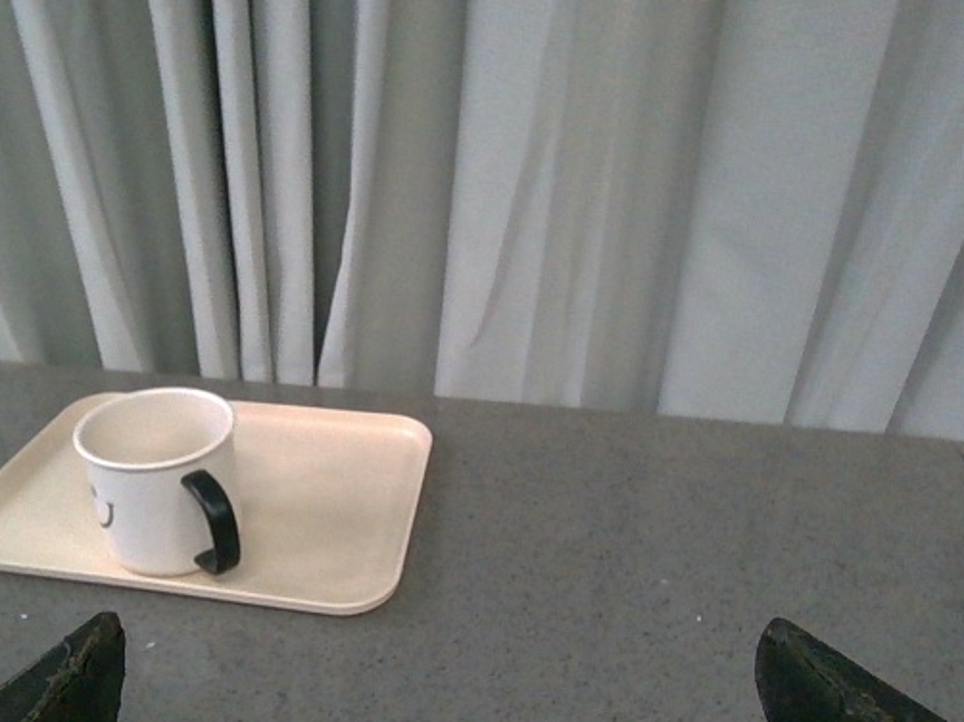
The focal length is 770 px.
Measure the mug at x=175, y=521 for me, longest side. 119mm
Please work out how wide the mug at x=175, y=521 is. 83mm
distance from camera to the mug at x=175, y=521? 449mm
